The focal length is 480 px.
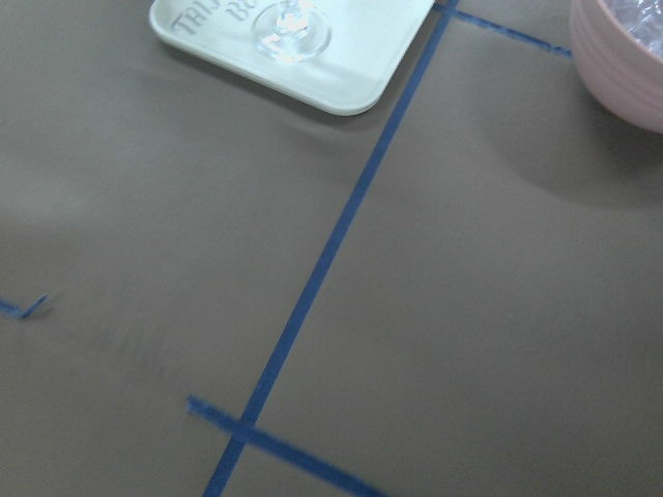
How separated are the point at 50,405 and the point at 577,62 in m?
0.455

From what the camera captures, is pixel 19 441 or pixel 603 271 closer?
pixel 19 441

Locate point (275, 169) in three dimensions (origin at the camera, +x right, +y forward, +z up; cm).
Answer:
(-4.5, 38.2, 6.5)

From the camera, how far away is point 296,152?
15.33 inches

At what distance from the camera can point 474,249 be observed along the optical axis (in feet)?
1.186

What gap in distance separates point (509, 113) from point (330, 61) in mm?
162

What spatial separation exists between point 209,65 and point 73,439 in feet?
1.018

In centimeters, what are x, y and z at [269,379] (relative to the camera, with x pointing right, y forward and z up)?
(-4.1, 31.6, -8.4)

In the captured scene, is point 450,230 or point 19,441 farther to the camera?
point 450,230

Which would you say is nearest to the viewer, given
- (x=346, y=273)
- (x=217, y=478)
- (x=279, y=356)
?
(x=217, y=478)

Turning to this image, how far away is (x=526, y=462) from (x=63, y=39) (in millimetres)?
498

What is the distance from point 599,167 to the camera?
0.396 meters

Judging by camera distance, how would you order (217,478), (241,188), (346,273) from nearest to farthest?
(217,478) → (346,273) → (241,188)

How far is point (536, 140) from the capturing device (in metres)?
0.404

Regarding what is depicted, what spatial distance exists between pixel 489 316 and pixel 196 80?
30.8 centimetres

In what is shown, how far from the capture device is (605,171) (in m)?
0.394

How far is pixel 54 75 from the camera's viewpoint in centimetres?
40.9

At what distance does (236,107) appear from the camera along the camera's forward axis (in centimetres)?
40.5

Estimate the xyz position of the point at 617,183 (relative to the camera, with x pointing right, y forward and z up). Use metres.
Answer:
(0.232, 0.390, 0.055)

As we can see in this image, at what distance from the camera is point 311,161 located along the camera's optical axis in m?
0.387

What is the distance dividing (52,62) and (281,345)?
0.320 metres

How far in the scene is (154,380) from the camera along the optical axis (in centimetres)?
31.2
